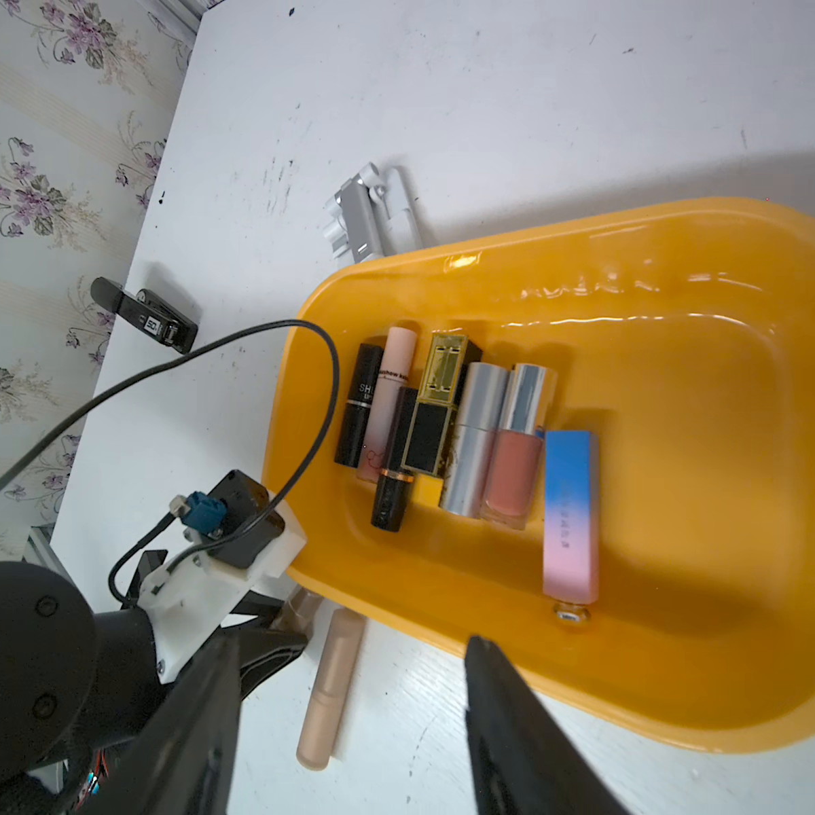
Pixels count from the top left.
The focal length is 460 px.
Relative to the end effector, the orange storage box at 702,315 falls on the right.
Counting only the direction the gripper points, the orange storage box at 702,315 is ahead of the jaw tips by 0.132 m.
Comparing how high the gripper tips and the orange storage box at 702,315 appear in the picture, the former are lower.
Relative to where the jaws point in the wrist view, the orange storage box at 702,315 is 0.032 m up.
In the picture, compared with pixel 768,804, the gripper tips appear higher.
